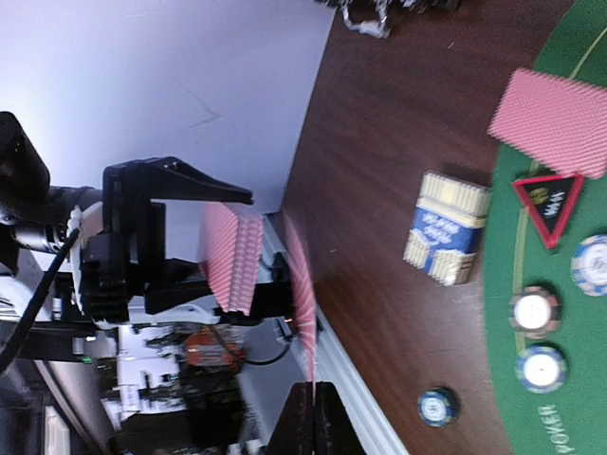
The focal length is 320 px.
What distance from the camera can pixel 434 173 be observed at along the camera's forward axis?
0.925 feet

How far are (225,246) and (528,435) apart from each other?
0.288 meters

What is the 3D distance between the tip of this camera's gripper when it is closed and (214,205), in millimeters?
158

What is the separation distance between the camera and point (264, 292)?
1.740ft

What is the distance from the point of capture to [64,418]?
271.7 cm

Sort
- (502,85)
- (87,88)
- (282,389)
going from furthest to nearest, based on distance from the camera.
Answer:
(282,389) → (87,88) → (502,85)

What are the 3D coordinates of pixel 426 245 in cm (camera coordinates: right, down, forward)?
(11.1, 2.0, 28.9)

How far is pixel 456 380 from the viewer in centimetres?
26.6

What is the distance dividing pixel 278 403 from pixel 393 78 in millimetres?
658

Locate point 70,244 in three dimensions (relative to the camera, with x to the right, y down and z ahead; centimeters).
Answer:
(-11.7, 0.9, 12.9)

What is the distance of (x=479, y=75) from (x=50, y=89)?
62.6cm

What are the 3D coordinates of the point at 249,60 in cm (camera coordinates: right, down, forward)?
(-10.2, -29.0, 50.9)

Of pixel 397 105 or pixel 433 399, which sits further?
pixel 397 105

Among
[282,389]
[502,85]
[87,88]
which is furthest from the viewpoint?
[282,389]

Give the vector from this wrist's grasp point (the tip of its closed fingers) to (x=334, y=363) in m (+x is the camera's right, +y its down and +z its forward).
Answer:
(0.038, 0.153, 0.360)

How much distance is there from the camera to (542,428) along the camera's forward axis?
176mm

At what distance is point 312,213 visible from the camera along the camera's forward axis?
52.0 centimetres

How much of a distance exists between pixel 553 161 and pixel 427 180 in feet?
0.404

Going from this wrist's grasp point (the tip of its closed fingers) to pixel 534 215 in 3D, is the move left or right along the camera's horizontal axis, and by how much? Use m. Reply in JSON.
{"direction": "right", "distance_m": 0.167}

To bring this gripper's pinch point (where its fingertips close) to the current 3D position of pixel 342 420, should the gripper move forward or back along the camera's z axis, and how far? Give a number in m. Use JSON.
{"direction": "back", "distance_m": 0.023}

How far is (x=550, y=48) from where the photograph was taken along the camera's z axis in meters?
0.179

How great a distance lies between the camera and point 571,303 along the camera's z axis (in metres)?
0.176

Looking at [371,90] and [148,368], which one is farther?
[148,368]

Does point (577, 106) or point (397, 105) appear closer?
point (577, 106)

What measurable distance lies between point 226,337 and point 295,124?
1.972 feet

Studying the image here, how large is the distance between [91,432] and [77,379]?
104.6 centimetres

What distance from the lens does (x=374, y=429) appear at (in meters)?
0.363
